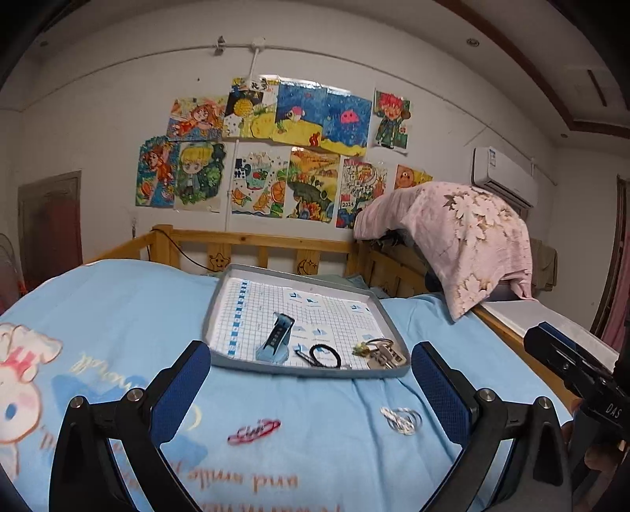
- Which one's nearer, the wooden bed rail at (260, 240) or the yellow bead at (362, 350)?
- The yellow bead is the nearer one.
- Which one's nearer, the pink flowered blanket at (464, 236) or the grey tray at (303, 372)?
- The grey tray is the nearer one.
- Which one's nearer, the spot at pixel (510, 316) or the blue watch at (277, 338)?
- The blue watch at (277, 338) is the nearer one.
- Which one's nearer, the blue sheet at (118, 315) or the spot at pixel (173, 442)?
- The spot at pixel (173, 442) is the nearer one.
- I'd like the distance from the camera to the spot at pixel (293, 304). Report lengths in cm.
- The camera is 48.4 centimetres from the spot at pixel (293, 304).
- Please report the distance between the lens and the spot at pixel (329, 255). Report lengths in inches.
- Roughly 49.4 inches.
